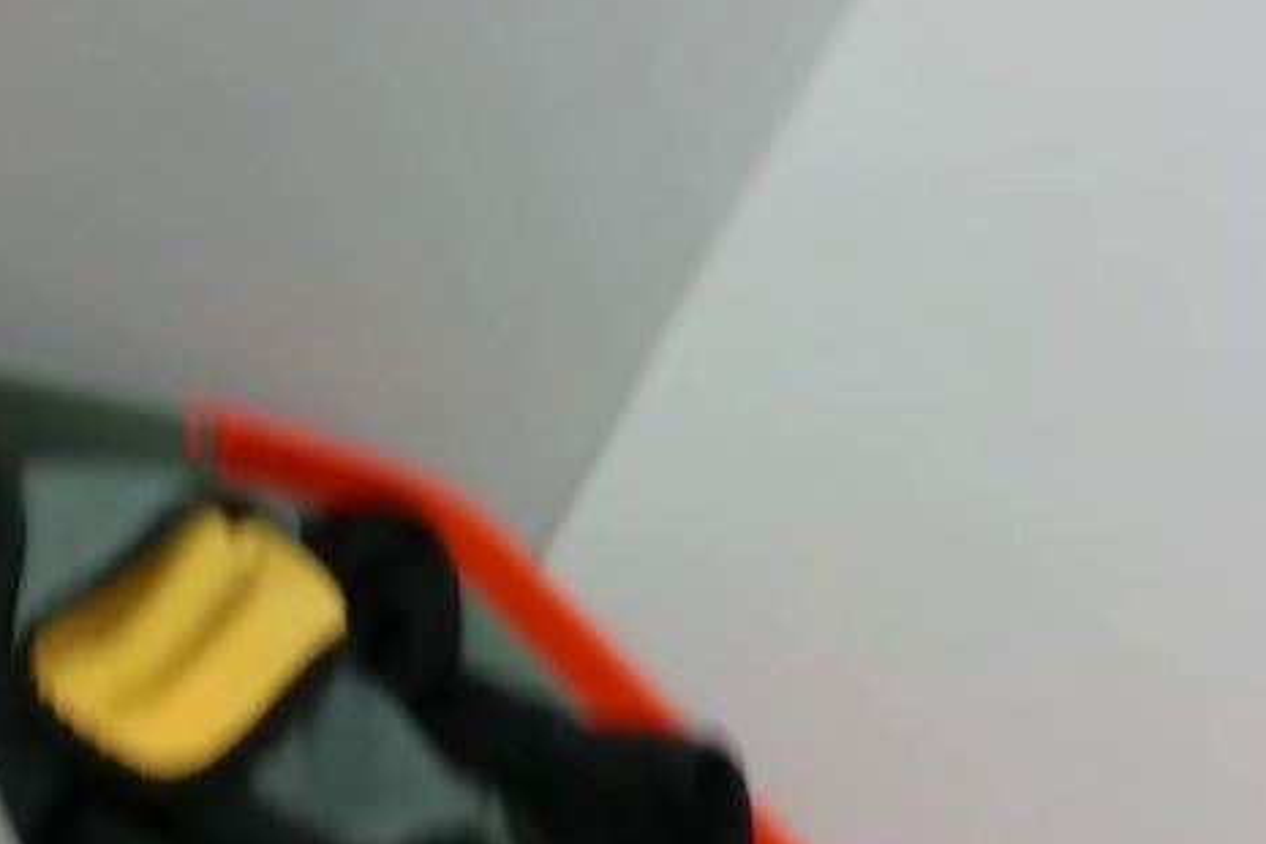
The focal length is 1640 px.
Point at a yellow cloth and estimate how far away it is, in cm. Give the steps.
Position in the image: (159, 668)
Endpoints: (120, 572), (262, 714)
Apparent span = sqrt((262 - 120)**2 + (714 - 572)**2) = 201 px
Actual span ~ 6.1 cm
Depth = focal length * actual span / apparent span = 1640 * 6.1 / 201 = 49.8 cm
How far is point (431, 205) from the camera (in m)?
0.697
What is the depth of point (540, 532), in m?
0.794
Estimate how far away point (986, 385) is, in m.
0.615
